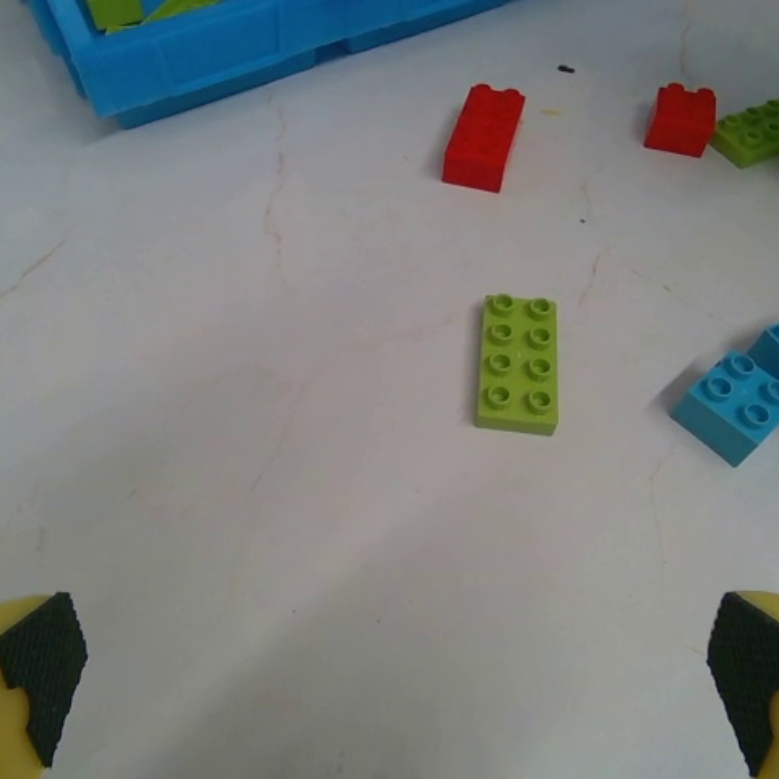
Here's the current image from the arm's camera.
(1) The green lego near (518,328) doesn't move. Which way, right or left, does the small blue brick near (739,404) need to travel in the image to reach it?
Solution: Left.
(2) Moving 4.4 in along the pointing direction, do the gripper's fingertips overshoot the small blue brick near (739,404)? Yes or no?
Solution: No.
